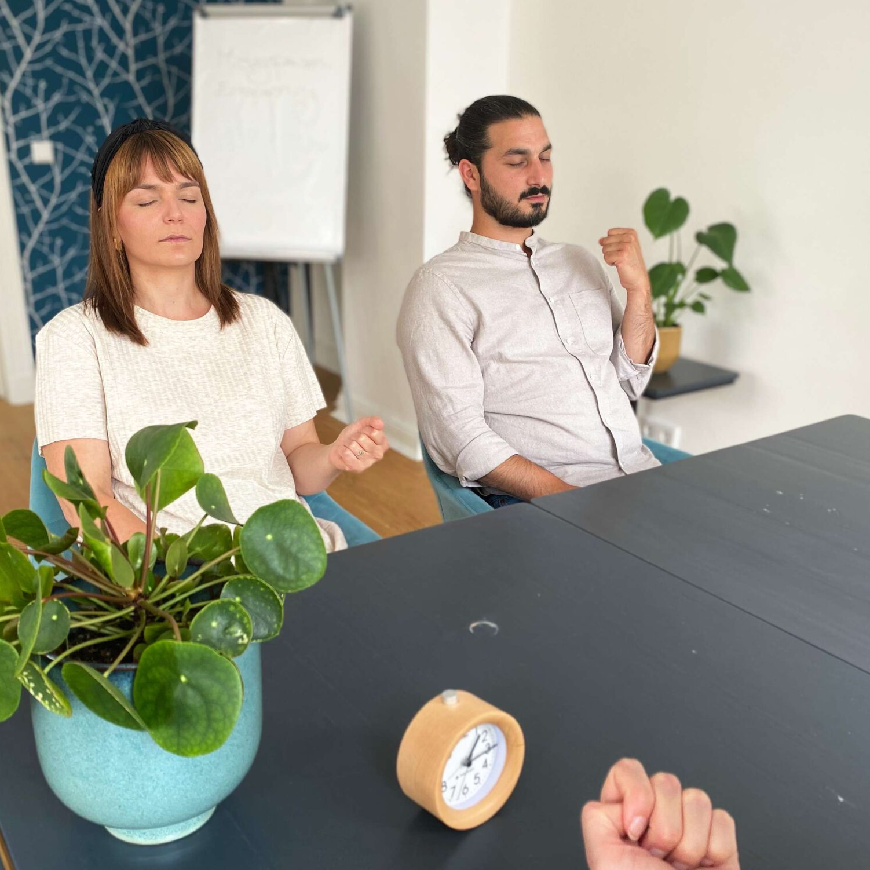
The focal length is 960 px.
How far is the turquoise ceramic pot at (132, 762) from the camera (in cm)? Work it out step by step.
Edge pixels: (43, 775), (262, 718)
Real size ≈ 17.3 cm
Size in pixels = √((262 − 43)² + (775 − 718)²) = 226 px
Depth = focal length × real size / size in pixels = 960 × 17.3 / 226 = 73.5 cm
